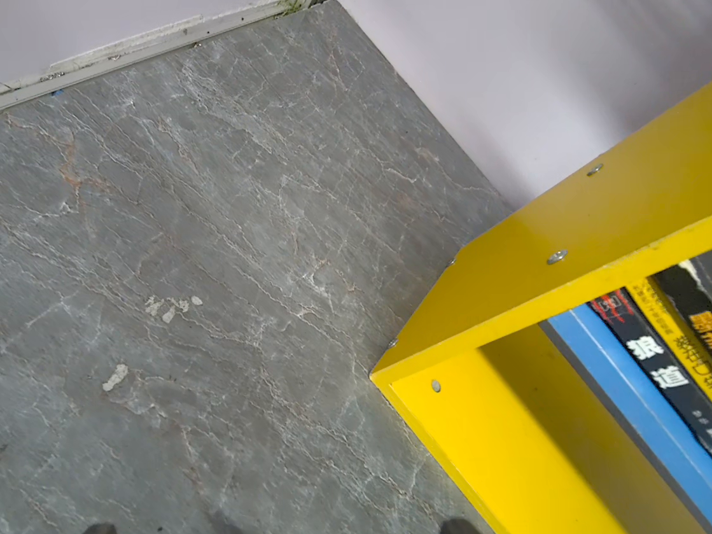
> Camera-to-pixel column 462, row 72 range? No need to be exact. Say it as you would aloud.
Five hundred sixty-six millimetres
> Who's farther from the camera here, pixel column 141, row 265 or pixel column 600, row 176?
Pixel column 600, row 176
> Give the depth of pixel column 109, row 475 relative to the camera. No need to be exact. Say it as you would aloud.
One hundred ninety-three millimetres
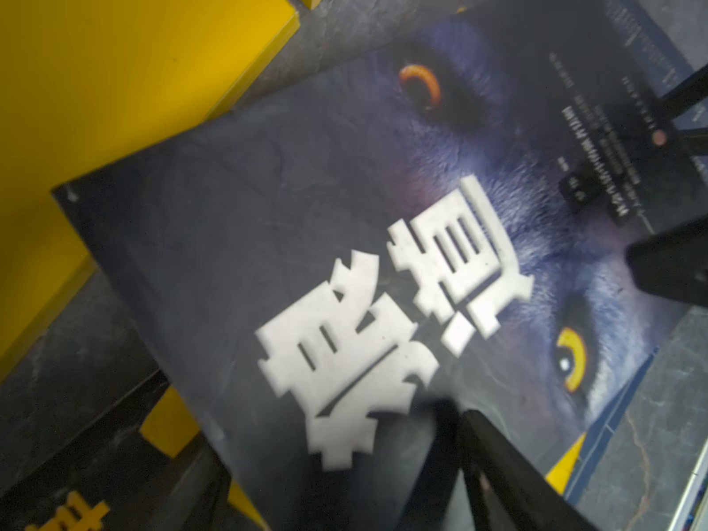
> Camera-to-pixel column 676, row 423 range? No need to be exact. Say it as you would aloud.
Two hundred one millimetres
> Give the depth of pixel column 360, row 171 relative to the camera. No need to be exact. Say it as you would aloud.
Ninety-six millimetres
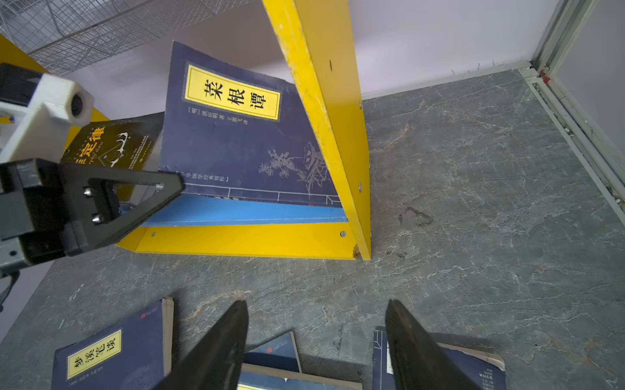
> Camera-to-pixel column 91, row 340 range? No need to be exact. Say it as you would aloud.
Three hundred fifty-seven millimetres
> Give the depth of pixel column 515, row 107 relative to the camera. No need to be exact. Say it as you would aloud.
Three hundred ninety-four millimetres
